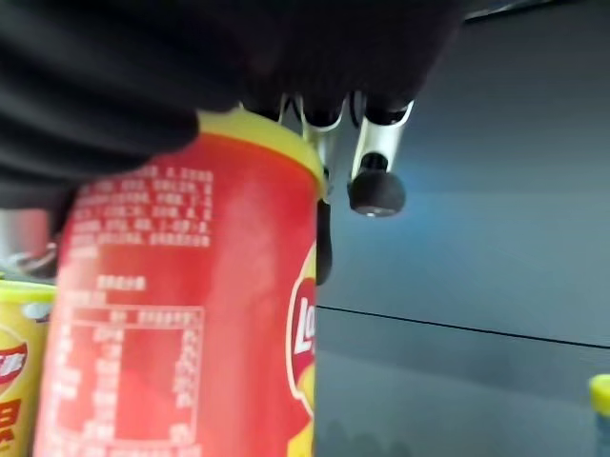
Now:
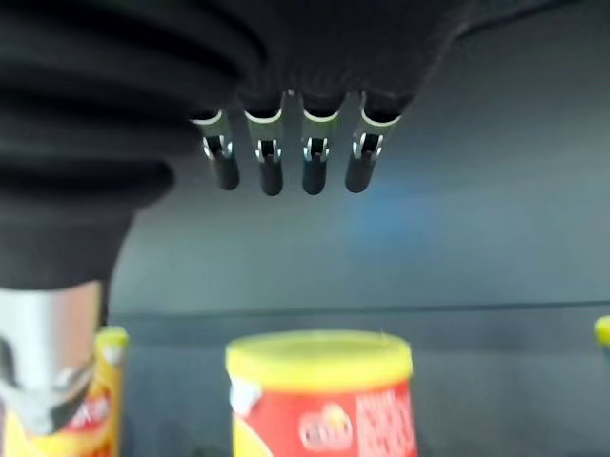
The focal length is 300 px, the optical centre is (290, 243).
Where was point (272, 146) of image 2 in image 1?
on the gripper
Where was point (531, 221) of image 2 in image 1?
[543, 242]
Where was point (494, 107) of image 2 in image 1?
[528, 103]
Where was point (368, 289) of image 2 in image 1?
[346, 287]
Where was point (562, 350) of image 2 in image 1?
[547, 395]
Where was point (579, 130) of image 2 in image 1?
out of view
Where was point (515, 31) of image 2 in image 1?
[568, 20]
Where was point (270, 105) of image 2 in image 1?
on the gripper
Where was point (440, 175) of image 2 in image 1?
[450, 173]
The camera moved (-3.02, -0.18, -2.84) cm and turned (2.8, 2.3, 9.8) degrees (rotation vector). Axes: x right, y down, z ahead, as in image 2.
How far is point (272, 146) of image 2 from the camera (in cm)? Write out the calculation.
In image 1: it moves with the camera, so can't triangulate
Depth ~ 12.4 cm
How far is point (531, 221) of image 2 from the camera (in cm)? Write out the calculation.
In image 1: (543, 242)
Lens distortion: small
Without the rotation = (543, 242) rotated by (-2.8, -2.3, -9.8) degrees = (520, 216)
Shift in x = 520 - 531 = -11 px
Pixels from centre = 520 - 290 = 230 px
Depth = (focal length * move right - pixels from centre * move ahead) / shift = (300 * (-3.02) - 230 * (-2.84)) / (-11) = (-906 - (-653.2)) / (-11) = -252.8 / (-11) = 23.0 cm
